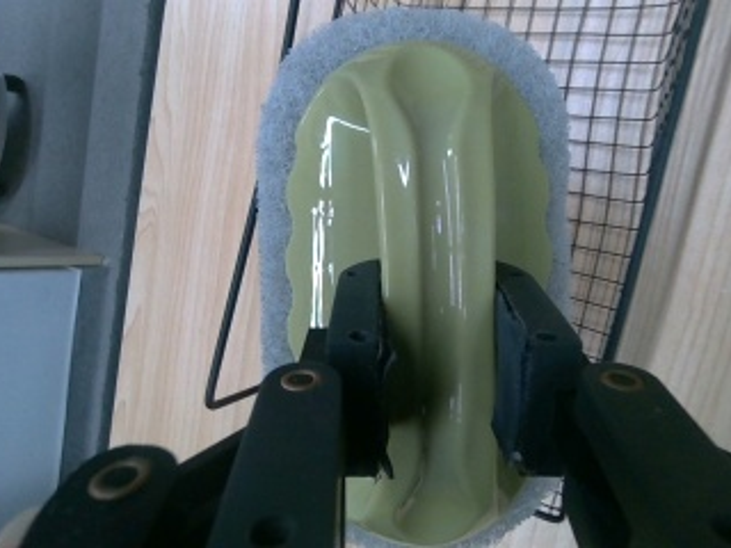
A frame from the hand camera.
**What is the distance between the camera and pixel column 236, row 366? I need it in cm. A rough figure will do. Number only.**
37

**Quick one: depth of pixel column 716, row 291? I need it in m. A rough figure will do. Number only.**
0.22

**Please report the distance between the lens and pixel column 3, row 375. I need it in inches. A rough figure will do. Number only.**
51

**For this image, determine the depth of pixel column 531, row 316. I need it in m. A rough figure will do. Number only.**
0.08

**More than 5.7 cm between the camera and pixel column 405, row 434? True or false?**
True

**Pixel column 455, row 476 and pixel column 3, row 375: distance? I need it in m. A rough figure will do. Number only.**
1.54

